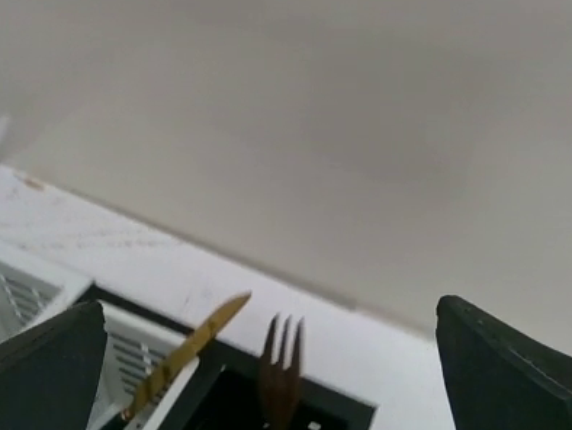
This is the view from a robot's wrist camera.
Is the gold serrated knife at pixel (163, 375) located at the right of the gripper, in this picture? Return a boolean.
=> False
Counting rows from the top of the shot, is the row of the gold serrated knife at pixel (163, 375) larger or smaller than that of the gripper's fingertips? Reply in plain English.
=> The row number is larger for the gold serrated knife at pixel (163, 375).
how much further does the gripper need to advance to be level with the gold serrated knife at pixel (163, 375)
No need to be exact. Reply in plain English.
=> The forward offset of the gold serrated knife at pixel (163, 375) from the gripper's fingertips along the gripper's axis is 7 cm.
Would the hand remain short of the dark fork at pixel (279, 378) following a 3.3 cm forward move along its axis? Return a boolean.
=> True
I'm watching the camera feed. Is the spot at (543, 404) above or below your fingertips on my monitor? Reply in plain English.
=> In the 2D image, the spot at (543, 404) is below the fingertips.
